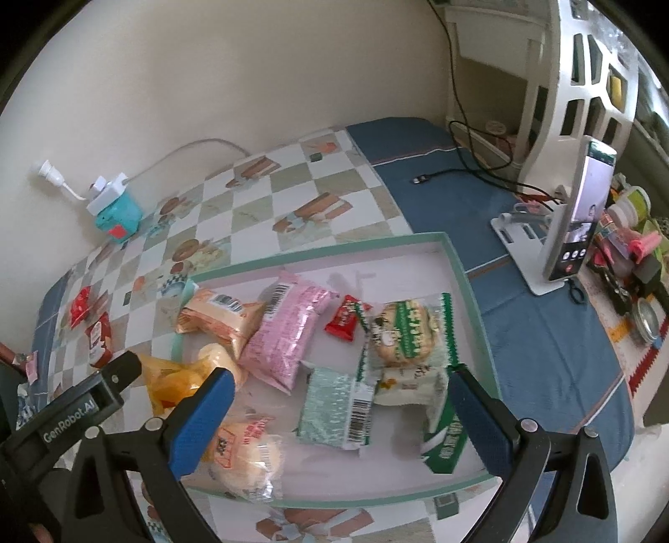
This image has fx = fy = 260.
the tray seen at (456, 267) → point (554, 274) length: 0.120 metres
range to the tray seen at (456, 267): 0.222 metres
point (310, 175)/point (355, 125) farther from lens: Point (355, 125)
nearest pick (point (554, 274), point (252, 251)): Point (554, 274)
point (397, 117) or point (525, 300) in front: Point (525, 300)
point (548, 356) z-depth: 0.187 metres
